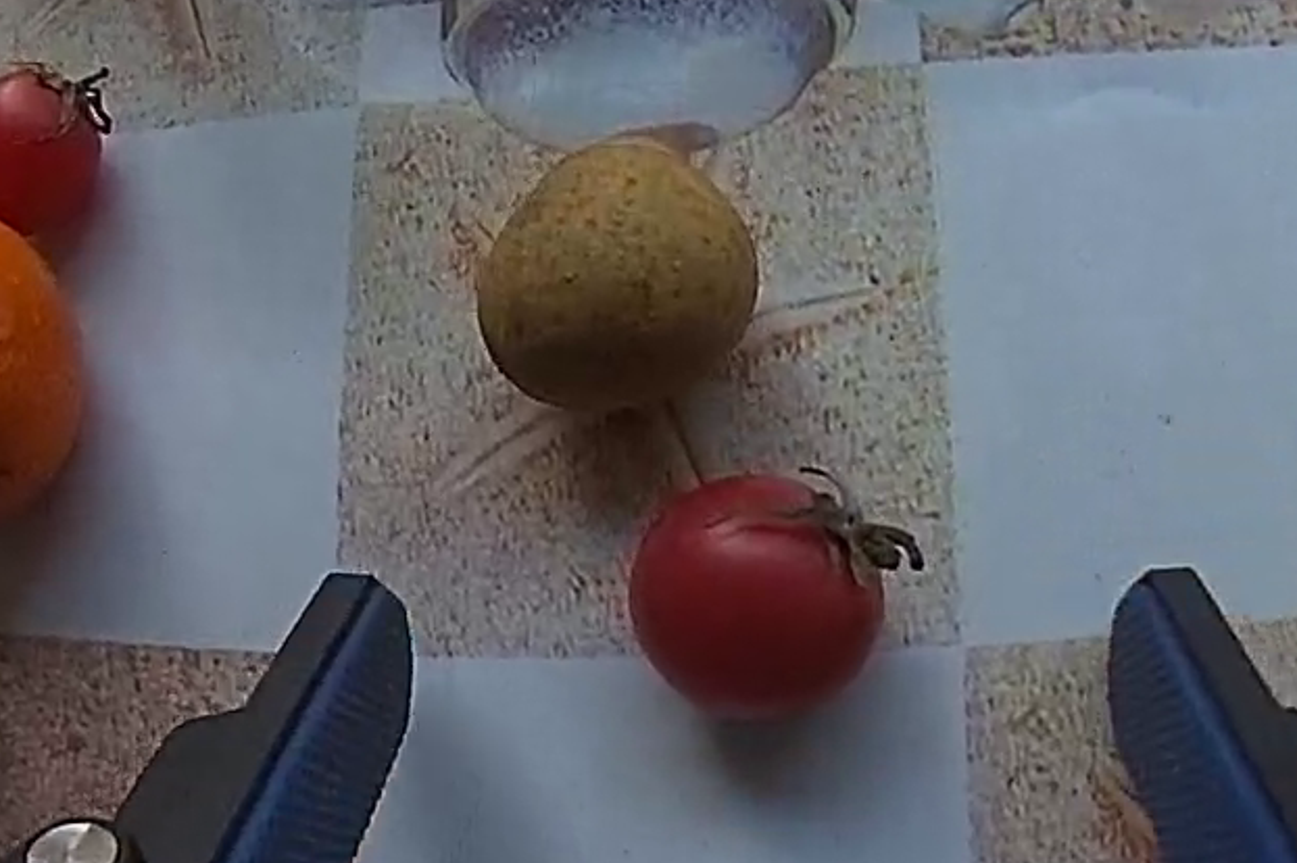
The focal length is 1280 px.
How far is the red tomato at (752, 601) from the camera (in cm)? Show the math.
True span ≈ 2.3 cm
Opposite edges: (688, 695), (833, 483)
Apparent span = sqrt((833 - 688)^2 + (695 - 483)^2) = 257 px
Distance from the camera = focal length * true span / apparent span = 1280 * 2.3 / 257 = 11.5 cm
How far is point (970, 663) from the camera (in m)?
0.122
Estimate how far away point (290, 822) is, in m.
0.083
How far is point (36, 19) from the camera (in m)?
0.156
